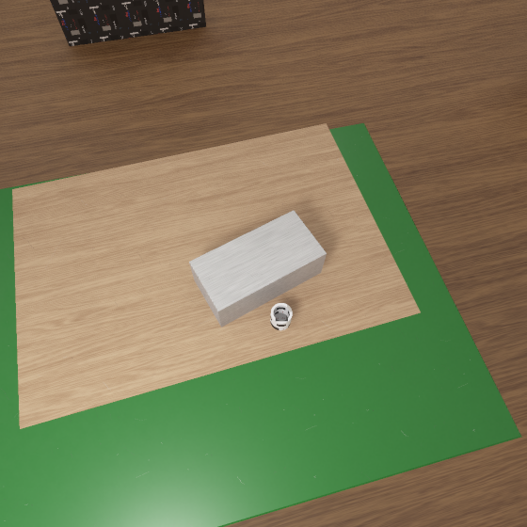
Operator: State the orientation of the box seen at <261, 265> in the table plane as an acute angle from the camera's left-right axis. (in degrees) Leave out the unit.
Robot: 31
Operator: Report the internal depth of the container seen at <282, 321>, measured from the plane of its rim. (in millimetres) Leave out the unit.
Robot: 32
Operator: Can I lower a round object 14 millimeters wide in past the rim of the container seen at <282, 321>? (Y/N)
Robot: Y
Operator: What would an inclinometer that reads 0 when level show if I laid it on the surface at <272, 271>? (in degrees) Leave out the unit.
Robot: 0
